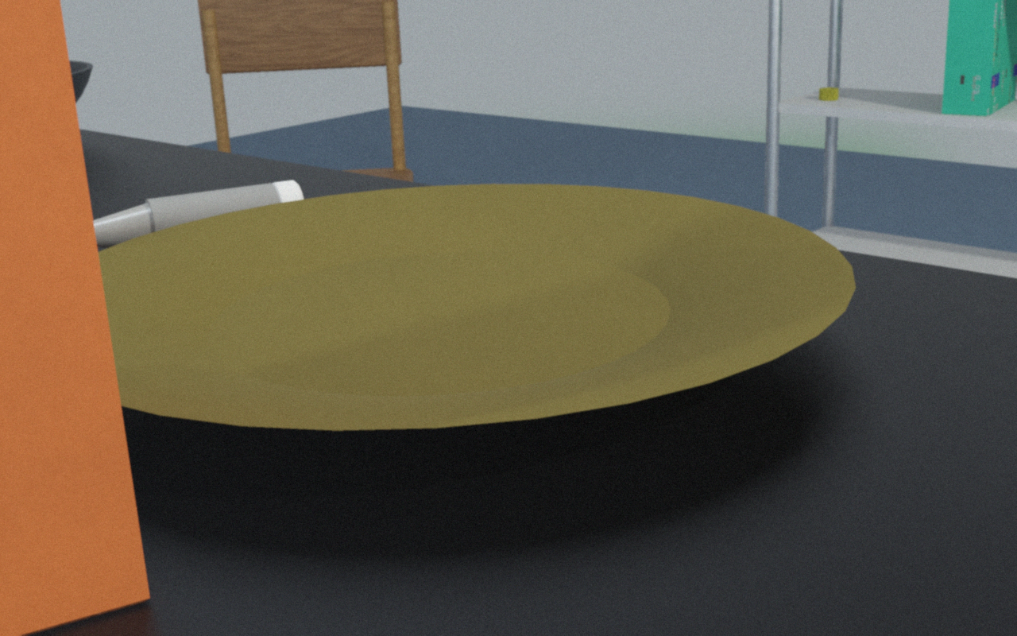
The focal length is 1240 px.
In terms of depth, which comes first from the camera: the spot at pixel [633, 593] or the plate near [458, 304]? The spot at pixel [633, 593]
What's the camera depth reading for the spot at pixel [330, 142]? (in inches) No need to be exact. 228 inches
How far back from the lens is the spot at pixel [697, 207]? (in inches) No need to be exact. 15 inches
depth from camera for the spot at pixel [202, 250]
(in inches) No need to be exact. 15 inches
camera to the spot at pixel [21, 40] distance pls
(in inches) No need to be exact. 7 inches
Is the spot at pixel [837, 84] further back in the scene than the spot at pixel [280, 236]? Yes
